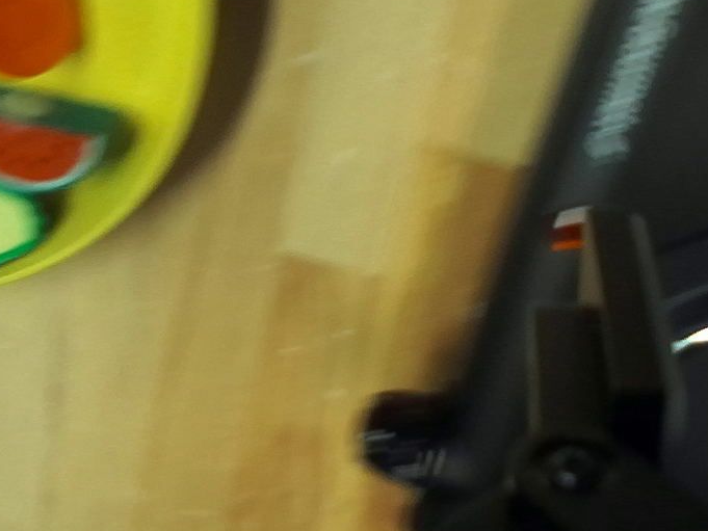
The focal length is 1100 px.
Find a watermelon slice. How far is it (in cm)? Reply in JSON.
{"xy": [25, 139], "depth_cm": 32.6}
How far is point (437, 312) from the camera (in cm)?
38.2
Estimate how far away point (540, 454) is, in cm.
10.4
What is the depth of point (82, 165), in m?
0.330
